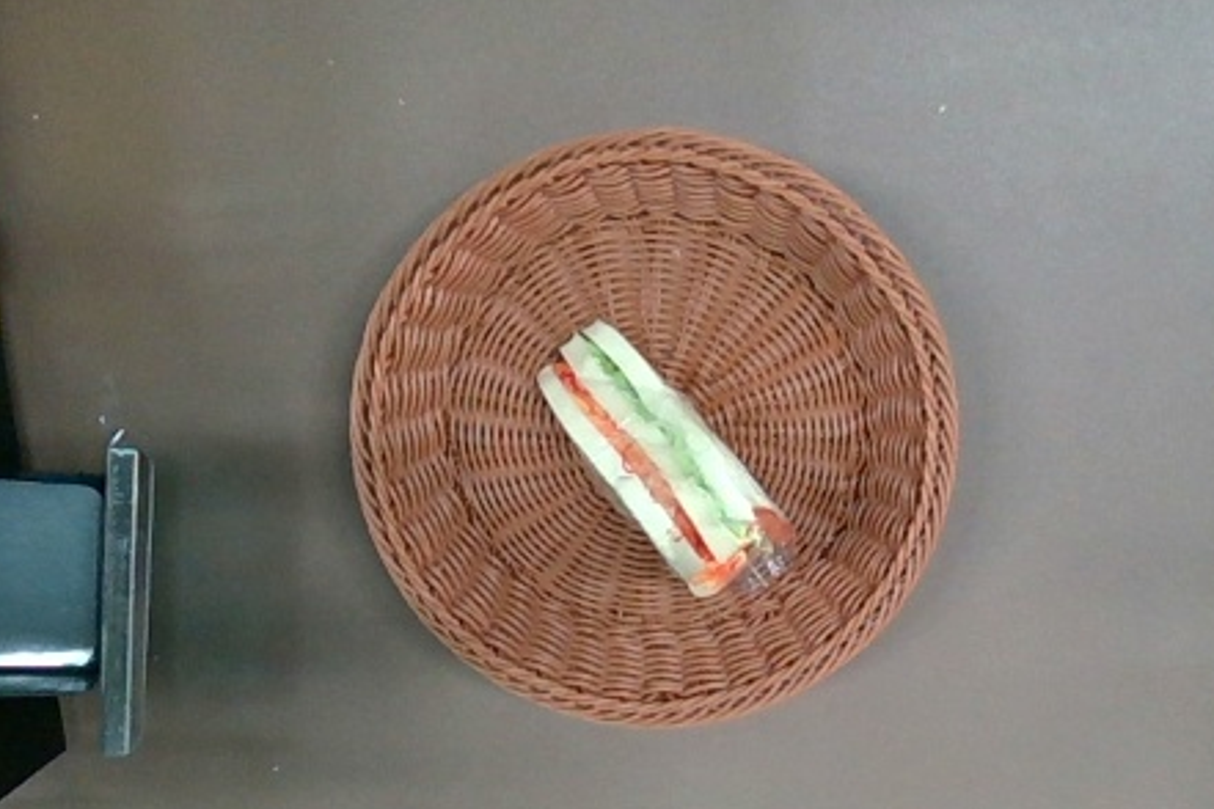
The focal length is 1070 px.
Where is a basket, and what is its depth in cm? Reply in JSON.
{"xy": [466, 276], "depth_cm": 51.7}
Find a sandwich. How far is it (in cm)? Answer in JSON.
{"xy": [664, 460], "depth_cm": 48.5}
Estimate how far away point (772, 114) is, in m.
0.528
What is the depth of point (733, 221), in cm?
52.2
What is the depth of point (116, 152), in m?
0.534
